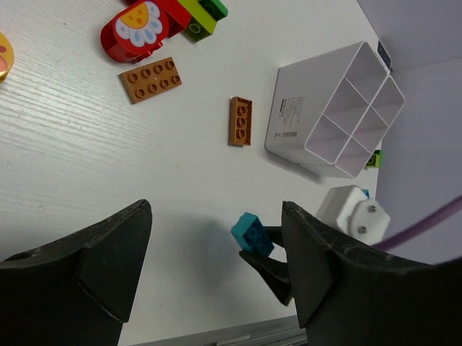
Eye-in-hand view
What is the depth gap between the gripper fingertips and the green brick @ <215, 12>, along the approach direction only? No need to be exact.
approx. 10 inches
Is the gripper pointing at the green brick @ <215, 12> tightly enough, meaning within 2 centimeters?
yes
